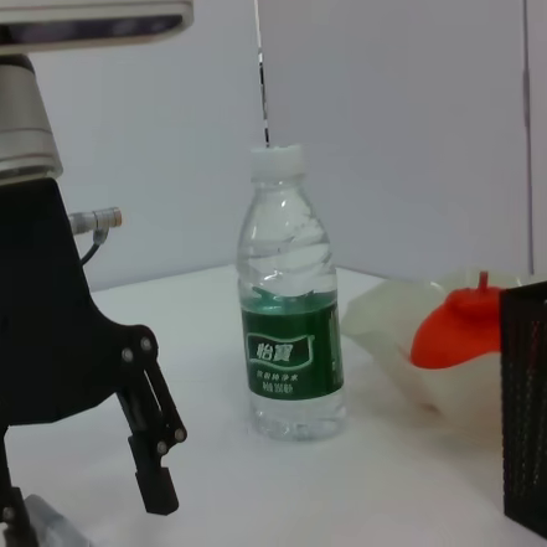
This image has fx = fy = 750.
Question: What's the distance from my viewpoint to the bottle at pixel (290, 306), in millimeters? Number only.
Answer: 434

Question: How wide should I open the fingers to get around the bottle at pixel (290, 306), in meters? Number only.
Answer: 0.057

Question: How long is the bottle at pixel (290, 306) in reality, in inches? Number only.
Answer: 6.8

